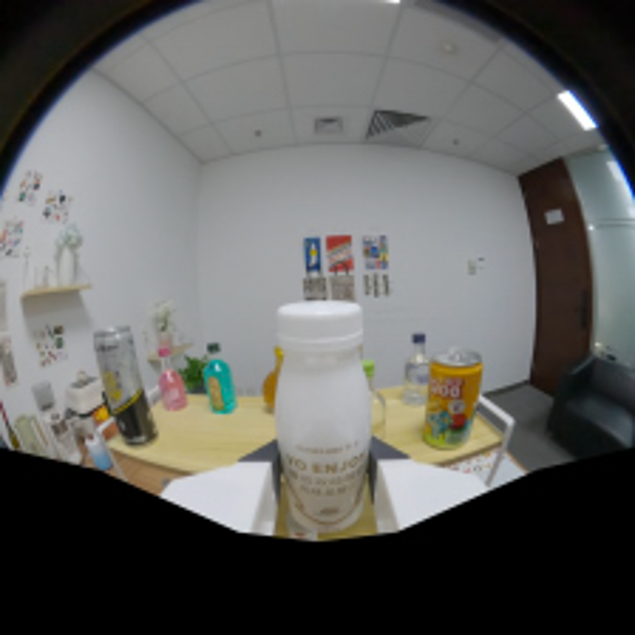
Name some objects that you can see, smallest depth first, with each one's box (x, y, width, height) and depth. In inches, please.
yellow drink can: [422, 349, 60, 102]; 7.4 in
black silver tall can: [94, 326, 65, 119]; 7.6 in
clear glass bottle: [363, 360, 23, 79]; 8.2 in
clear glass bottle: [403, 332, 25, 73]; 11.7 in
teal glass bottle: [204, 343, 31, 71]; 12.2 in
pink bottle: [159, 349, 28, 62]; 12.4 in
clear glass bottle: [261, 346, 22, 65]; 12.4 in
green potted plant: [179, 354, 28, 40]; 52.7 in

